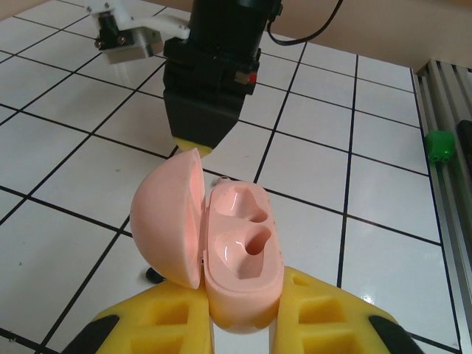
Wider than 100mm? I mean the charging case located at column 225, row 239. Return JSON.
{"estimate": false}
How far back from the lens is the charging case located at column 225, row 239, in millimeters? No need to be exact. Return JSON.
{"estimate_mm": 81}
